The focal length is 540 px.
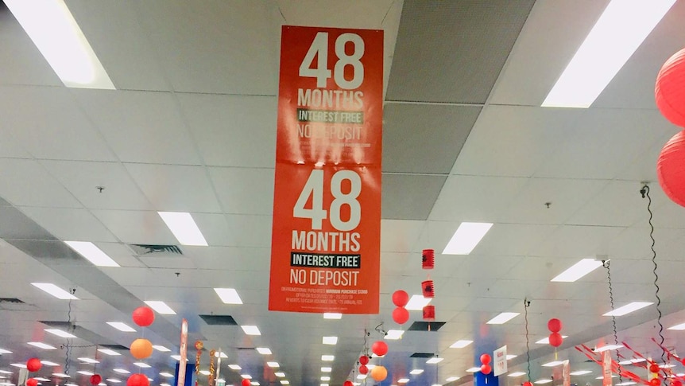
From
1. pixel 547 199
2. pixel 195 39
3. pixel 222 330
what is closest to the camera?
pixel 195 39

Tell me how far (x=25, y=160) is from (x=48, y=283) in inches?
183

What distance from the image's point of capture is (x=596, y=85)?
3.55 meters

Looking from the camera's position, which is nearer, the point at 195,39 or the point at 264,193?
the point at 195,39

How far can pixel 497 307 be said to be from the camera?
30.7 feet

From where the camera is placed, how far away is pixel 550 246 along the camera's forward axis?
254 inches

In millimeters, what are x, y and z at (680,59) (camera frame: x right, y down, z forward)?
(1313, -519, 2104)

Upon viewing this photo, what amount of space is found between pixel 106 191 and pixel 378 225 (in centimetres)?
348

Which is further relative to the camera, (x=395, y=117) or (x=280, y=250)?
(x=395, y=117)

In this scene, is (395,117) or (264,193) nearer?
(395,117)

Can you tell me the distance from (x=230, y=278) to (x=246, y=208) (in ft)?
9.16

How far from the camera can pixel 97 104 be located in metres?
3.88

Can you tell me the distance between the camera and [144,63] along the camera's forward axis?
343cm

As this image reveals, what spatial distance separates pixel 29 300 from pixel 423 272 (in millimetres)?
7106

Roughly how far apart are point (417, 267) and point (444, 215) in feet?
6.04

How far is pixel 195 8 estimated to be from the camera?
300cm

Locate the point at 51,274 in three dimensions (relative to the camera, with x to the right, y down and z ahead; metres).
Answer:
(-4.35, 1.22, 8.09)

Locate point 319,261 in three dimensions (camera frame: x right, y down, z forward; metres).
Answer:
(-0.12, 0.35, 2.74)

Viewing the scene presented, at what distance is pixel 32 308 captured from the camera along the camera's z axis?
10.2 metres

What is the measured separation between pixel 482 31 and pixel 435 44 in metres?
0.28

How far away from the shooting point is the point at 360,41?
9.43 feet

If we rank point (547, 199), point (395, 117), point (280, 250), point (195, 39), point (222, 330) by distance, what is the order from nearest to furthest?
point (280, 250) < point (195, 39) < point (395, 117) < point (547, 199) < point (222, 330)

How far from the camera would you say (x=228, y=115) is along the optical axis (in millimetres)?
3939
